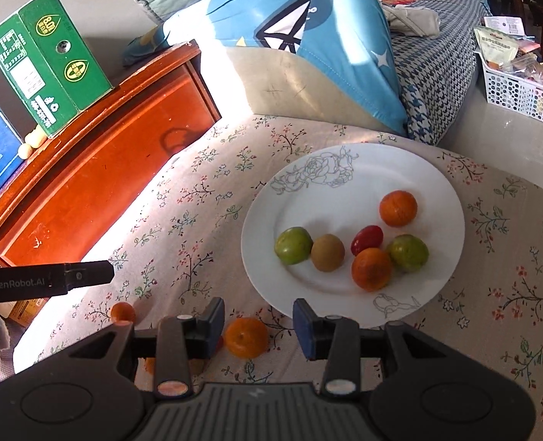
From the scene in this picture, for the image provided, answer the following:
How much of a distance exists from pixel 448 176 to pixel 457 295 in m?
0.127

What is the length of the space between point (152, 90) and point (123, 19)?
0.463 metres

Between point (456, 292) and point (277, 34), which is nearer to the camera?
point (456, 292)

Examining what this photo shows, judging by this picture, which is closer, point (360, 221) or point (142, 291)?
point (360, 221)

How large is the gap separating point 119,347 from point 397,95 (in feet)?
1.202

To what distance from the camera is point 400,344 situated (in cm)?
7.1

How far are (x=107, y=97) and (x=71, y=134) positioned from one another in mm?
73

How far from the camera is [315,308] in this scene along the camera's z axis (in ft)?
0.674

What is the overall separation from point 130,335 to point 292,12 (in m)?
0.341

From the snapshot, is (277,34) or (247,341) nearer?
(247,341)

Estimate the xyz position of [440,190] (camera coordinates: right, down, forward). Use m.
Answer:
(0.156, -0.030, 0.230)

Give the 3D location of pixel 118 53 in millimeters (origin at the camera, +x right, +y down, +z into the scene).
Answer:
(-416, -477, 614)

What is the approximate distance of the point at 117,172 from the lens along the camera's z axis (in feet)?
1.304

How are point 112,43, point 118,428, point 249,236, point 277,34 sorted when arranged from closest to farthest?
point 118,428 → point 249,236 → point 277,34 → point 112,43

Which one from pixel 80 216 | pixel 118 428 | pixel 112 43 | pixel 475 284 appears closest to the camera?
pixel 118 428

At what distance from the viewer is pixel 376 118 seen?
1.035ft

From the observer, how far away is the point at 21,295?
112mm

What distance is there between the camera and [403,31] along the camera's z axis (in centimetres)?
43.7

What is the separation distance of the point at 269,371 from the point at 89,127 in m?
0.380

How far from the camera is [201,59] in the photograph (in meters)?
0.429

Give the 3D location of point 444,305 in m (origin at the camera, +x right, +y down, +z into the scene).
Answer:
(0.133, 0.062, 0.182)

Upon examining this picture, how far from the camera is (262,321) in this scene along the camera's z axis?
0.226 meters

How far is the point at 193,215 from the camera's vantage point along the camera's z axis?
35.1 cm
